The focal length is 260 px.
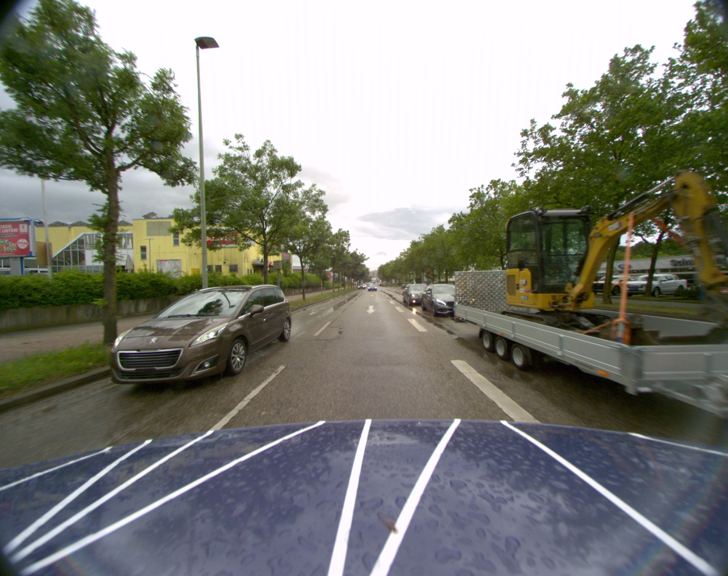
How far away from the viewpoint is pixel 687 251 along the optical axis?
8.77ft

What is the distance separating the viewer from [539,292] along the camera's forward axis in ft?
14.9

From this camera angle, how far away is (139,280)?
43.9ft

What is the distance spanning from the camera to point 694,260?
8.72ft

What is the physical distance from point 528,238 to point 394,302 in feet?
58.7

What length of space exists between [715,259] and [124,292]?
57.8ft

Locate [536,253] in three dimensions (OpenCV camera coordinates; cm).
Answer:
(303, -61, 457)

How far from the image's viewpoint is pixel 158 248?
133ft

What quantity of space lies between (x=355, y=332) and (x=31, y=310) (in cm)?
1114

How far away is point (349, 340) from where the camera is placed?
7807mm

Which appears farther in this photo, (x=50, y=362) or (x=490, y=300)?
(x=490, y=300)

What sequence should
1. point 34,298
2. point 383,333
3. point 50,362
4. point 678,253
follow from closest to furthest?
point 678,253 → point 50,362 → point 383,333 → point 34,298

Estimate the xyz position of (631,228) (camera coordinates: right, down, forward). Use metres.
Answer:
(3.38, -0.75, 3.26)

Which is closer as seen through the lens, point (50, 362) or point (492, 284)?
point (50, 362)

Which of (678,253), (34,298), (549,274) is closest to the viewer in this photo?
(678,253)

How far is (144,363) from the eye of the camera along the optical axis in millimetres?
3828

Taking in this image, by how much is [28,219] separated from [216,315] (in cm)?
2735

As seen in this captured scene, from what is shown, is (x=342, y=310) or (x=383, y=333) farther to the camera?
(x=342, y=310)

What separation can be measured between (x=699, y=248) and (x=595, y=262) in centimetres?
121

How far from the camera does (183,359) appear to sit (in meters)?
3.93

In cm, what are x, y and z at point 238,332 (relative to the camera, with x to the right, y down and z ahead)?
(-250, 89, 530)

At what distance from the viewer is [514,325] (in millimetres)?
5142

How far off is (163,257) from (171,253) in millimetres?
1260
